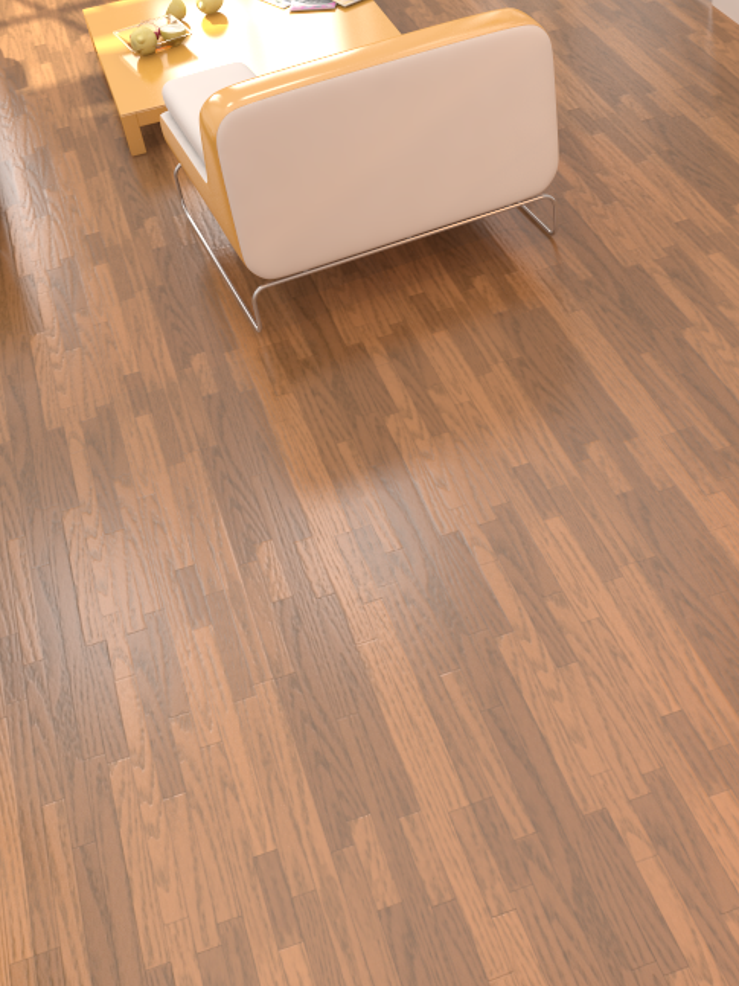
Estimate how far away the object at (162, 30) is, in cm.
479.2
